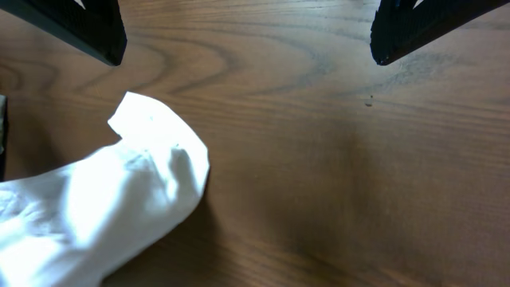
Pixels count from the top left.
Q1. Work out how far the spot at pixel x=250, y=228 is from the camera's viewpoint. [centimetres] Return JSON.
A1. {"estimate_cm": 32.8}

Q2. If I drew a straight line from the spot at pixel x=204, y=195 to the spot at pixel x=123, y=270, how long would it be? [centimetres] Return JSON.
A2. {"estimate_cm": 20.2}

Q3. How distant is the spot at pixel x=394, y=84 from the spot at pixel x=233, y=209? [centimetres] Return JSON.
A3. {"estimate_cm": 23.6}

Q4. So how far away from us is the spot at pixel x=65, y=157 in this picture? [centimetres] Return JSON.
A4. {"estimate_cm": 44.0}

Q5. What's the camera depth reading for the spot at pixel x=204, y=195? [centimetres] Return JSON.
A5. {"estimate_cm": 34.9}

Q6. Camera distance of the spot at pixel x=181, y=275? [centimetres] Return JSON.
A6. {"estimate_cm": 36.9}

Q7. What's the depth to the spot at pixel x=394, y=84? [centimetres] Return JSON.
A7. {"estimate_cm": 26.4}

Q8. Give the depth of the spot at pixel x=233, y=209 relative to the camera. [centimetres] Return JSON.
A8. {"estimate_cm": 33.5}

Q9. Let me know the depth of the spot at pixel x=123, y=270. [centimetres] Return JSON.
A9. {"estimate_cm": 40.8}

